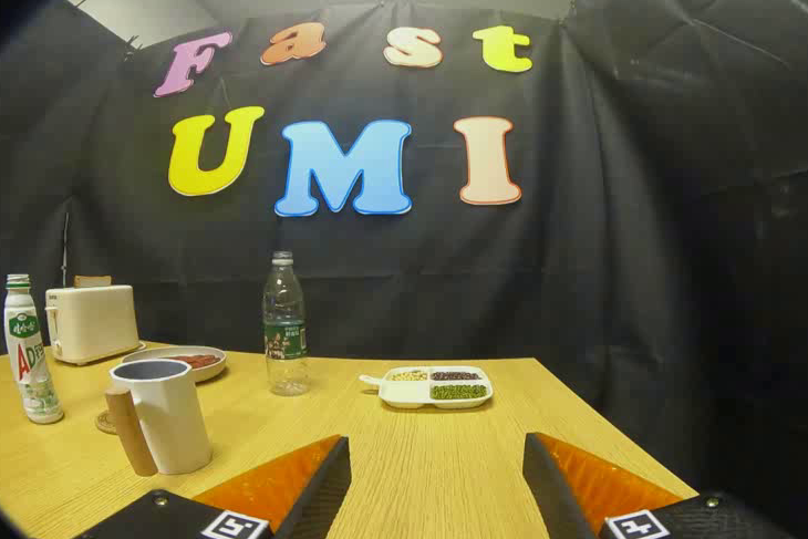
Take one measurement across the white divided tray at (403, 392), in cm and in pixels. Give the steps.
True span ≈ 14.8 cm
Opposite edges: (377, 387), (491, 387)
Span in the image = 491 − 377 = 114 px
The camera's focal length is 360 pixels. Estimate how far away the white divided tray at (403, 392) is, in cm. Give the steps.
Distance from the camera = focal length × true span / span in the image = 360 × 14.8 / 114 = 46.7 cm
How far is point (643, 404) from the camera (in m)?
0.730
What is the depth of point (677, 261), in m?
0.681
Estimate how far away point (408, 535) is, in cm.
18.5
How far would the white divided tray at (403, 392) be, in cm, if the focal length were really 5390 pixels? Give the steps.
Distance from the camera = focal length × true span / span in the image = 5390 × 14.8 / 114 = 699.8 cm
